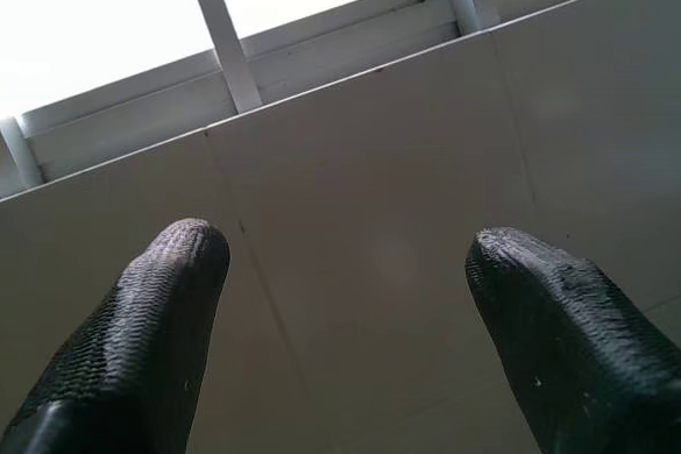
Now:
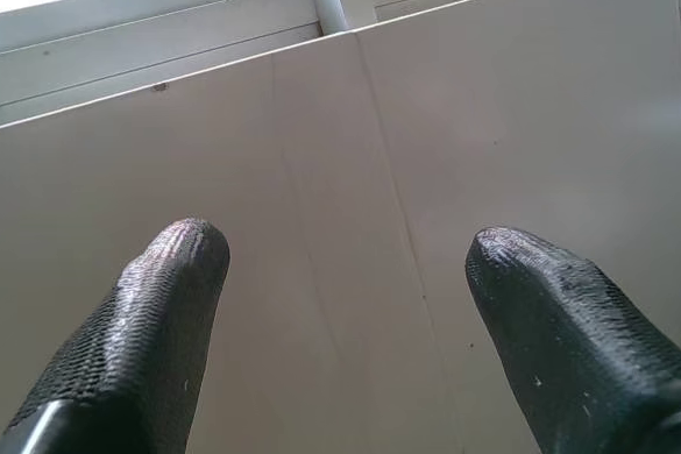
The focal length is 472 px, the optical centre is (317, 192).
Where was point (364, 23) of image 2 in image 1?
[495, 23]
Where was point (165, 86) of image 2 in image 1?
[382, 70]
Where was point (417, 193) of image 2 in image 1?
[530, 134]
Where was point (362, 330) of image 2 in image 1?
[493, 223]
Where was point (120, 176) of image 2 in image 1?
[356, 122]
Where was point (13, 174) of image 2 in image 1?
[303, 121]
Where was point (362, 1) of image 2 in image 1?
[489, 5]
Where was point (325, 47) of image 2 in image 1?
[471, 42]
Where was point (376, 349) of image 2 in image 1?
hidden
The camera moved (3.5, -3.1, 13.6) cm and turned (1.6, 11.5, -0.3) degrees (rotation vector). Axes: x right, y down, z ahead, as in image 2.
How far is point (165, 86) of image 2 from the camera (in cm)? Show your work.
Same point in image 1: (382, 70)
Lens distortion: small
With the camera's turn undone = (382, 70) rotated by (-1.6, -11.5, 0.3) degrees = (287, 85)
Parallax in x = 287 - 165 = 122 px
Pixels from centre = 287 - 317 = -30 px
Depth = (focal length * move right - pixels from centre * move ahead) / parallax = (472 * 3.5 - (-30) * 13.6) / 122 = (1652 - (-408)) / 122 = 2060 / 122 = 16.9 cm
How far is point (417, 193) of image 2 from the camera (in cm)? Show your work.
Same point in image 1: (530, 134)
Lens distortion: small
With the camera's turn undone = (530, 134) rotated by (-1.6, -11.5, 0.3) degrees = (424, 152)
Parallax in y = 152 - 193 = -41 px
Pixels from centre = 152 - 192 = -40 px
Depth = (focal length * move down - pixels from centre * move ahead) / parallax = (472 * (-3.1) - (-40) * 13.6) / (-41) = (-1463.2 - (-544)) / (-41) = -919.2 / (-41) = 22.4 cm
